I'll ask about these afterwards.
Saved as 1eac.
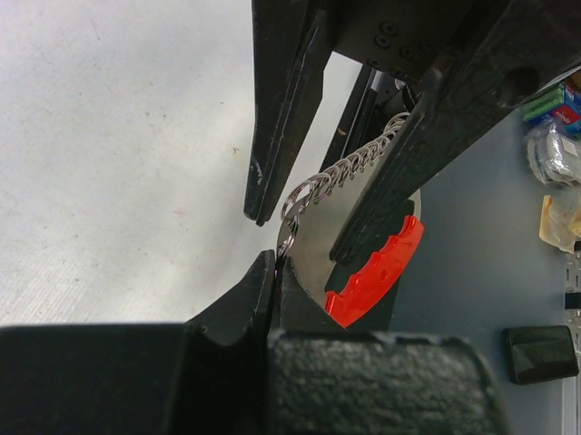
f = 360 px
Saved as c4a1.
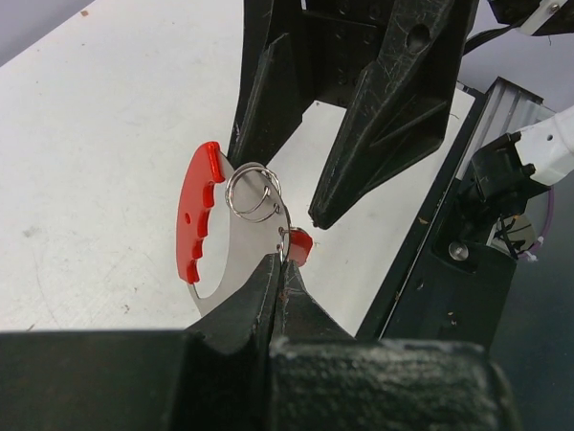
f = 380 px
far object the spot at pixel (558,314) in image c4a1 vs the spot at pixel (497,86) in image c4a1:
The spot at pixel (497,86) in image c4a1
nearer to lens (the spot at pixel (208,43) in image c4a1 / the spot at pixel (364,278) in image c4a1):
The spot at pixel (364,278) in image c4a1
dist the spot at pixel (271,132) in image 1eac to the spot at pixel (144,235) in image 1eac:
27.3 cm
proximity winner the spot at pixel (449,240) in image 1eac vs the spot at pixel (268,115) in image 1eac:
The spot at pixel (268,115) in image 1eac
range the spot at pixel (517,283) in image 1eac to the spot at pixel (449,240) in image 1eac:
16.6 cm
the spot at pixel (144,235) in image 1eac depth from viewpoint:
34.9 cm
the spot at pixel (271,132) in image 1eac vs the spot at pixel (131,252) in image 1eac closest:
The spot at pixel (271,132) in image 1eac
